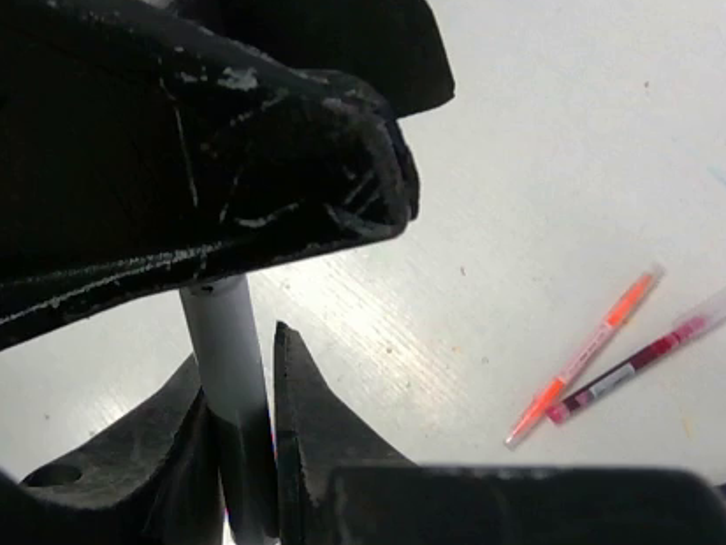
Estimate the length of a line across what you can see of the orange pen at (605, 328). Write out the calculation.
Actual size ≈ 15.4 cm
Opposite edges: (507, 443), (660, 266)
Size in the image = √((660 − 507)² + (443 − 266)²) = 234 px
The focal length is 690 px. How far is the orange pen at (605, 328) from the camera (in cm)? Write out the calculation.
Distance from the camera = focal length × actual size / size in the image = 690 × 15.4 / 234 = 45.4 cm
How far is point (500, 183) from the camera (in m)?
0.497
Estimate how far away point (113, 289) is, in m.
0.068
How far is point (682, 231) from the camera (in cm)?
45.3
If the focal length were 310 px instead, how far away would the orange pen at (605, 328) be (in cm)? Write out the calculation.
Distance from the camera = focal length × actual size / size in the image = 310 × 15.4 / 234 = 20.4 cm
